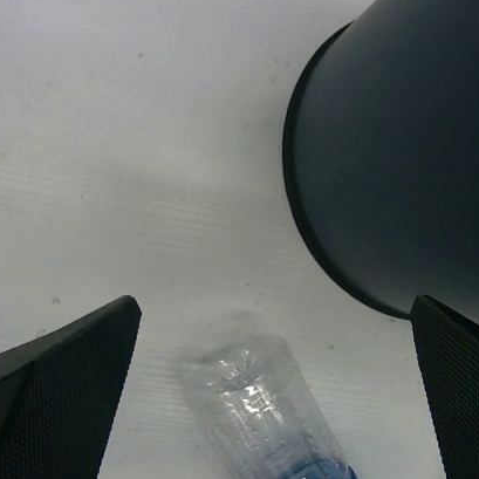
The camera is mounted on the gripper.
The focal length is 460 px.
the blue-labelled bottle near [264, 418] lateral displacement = 0.01 metres left.
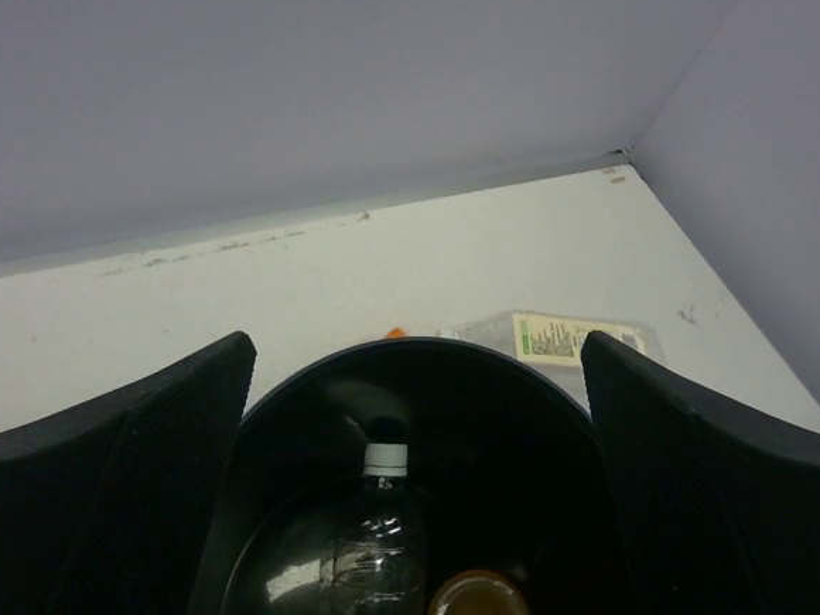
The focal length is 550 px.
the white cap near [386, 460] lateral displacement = 0.03 metres left.
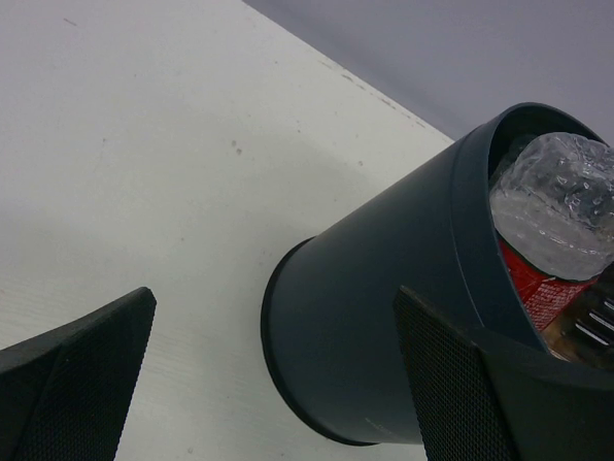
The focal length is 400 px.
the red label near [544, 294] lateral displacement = 0.14 metres right.
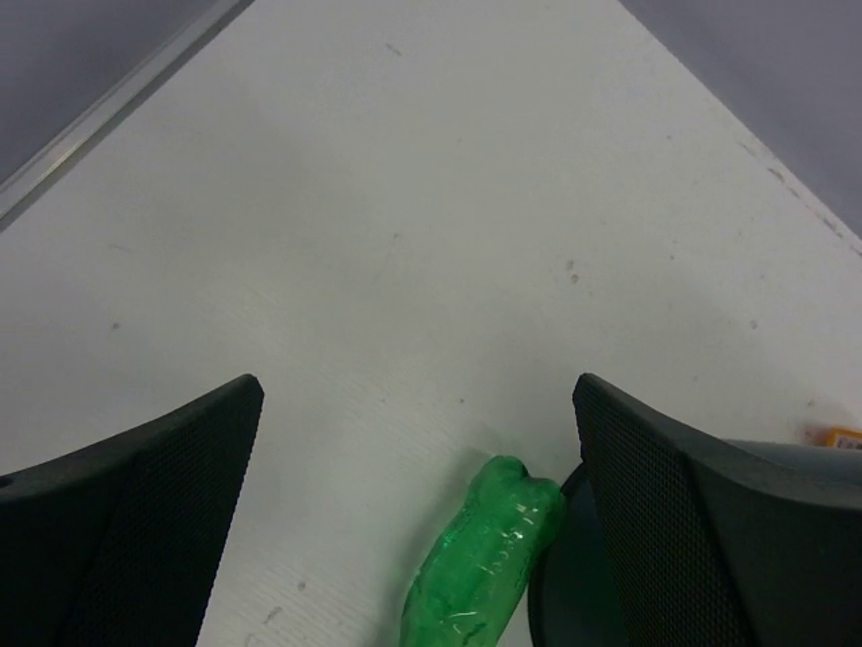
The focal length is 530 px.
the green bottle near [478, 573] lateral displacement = 0.03 metres right.
